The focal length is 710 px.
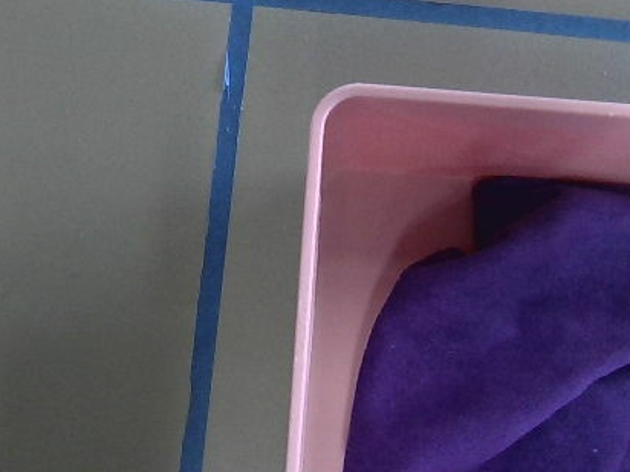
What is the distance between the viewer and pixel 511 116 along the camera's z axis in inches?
9.48

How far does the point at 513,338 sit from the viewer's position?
0.30 m

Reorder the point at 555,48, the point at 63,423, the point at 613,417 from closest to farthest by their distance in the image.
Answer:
the point at 613,417 < the point at 63,423 < the point at 555,48

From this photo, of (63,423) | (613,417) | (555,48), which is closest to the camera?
(613,417)

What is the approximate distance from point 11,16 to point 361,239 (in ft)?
0.65

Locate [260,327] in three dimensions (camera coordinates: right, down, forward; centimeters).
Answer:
(-2.5, 4.3, 32.8)

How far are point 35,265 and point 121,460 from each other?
99 mm

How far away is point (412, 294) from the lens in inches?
11.91

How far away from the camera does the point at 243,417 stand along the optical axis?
32.5 centimetres

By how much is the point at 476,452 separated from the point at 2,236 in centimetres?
23.1

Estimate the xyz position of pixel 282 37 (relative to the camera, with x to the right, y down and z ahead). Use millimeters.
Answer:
(-16, -94, 335)

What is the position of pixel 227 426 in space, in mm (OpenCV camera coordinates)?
(-41, 88, 325)

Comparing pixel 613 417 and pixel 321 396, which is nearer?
pixel 613 417

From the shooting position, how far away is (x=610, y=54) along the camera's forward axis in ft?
1.13

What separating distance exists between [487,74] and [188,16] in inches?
5.66

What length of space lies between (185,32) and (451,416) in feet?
0.69

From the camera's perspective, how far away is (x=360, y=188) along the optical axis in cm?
32.8

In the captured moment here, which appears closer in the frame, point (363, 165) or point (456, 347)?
point (456, 347)

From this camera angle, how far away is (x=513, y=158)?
0.30 meters

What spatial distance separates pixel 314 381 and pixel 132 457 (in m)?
0.09

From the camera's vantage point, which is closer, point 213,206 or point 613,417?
point 613,417

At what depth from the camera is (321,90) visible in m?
0.34

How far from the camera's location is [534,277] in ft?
1.01
